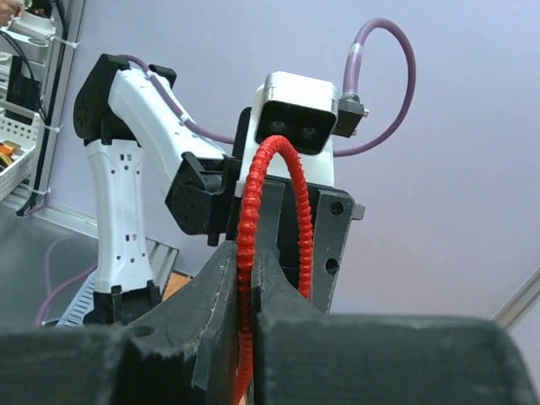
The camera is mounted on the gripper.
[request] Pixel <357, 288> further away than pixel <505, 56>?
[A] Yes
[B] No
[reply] [A] Yes
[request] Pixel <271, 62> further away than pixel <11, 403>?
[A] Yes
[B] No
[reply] [A] Yes
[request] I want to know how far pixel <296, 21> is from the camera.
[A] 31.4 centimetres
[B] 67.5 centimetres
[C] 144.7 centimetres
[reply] [B] 67.5 centimetres
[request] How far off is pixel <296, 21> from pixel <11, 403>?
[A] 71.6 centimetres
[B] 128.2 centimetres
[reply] [A] 71.6 centimetres
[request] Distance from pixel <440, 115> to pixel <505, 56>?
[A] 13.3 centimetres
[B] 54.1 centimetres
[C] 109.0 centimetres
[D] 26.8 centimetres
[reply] [A] 13.3 centimetres
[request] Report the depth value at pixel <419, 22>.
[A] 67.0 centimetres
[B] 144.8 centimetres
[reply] [A] 67.0 centimetres
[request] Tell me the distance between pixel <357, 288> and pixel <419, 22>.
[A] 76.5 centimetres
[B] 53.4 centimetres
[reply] [B] 53.4 centimetres
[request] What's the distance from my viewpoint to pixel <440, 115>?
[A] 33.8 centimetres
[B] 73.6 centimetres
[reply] [B] 73.6 centimetres
